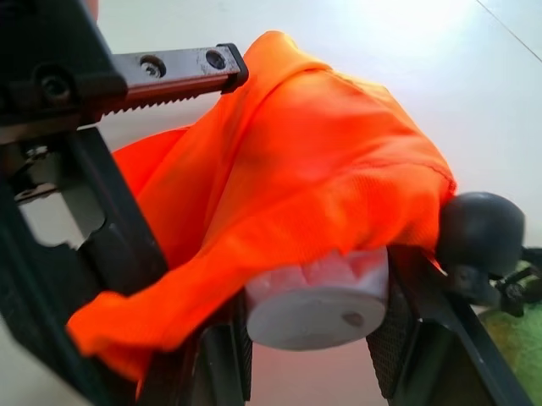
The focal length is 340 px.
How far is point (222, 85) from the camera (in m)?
0.101
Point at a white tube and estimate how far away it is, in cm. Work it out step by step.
Location: (318, 300)
Opposite edges: (248, 309), (387, 295)
Span in the image = √((387 - 248)² + (309 - 295)²) = 140 px
Actual span ≈ 2.8 cm
Distance from the camera = focal length × actual span / span in the image = 340 × 2.8 / 140 = 6.8 cm
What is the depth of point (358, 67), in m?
0.240
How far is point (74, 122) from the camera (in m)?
0.071
